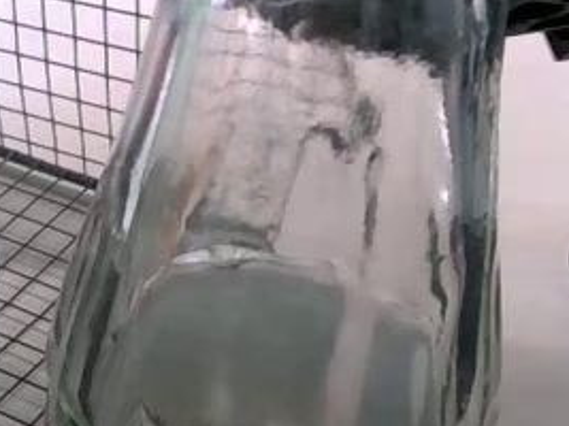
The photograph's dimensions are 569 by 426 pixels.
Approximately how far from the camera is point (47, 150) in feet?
1.086

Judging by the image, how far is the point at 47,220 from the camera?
294 mm

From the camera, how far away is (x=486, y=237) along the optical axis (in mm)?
82

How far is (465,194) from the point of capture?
0.080 metres

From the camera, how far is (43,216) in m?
0.296
